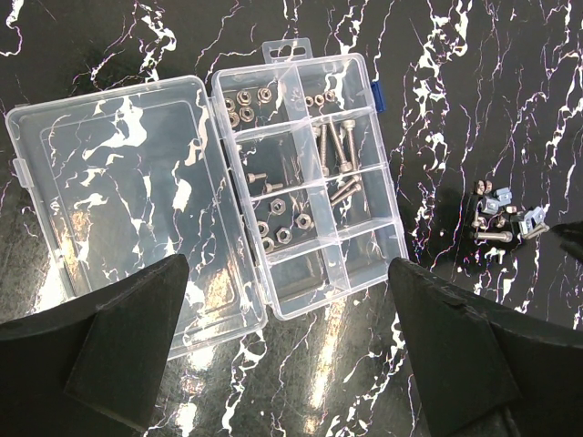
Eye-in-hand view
distance camera the spot at pixel [296, 241]
I need it in inches. Digits only.
12.7
Is the spot at pixel [484, 190] located more distant from the camera compared to the spot at pixel [130, 75]? Yes or no?
yes
Range to the spot at pixel [46, 415] (inches)? Digits only.
2.6
what's the real distance the spot at pixel [46, 415] to the spot at pixel [296, 241]
I need it in inches. Digits only.
10.3
what depth is the spot at pixel [214, 320] at
I need it in inches. Digits only.
11.8
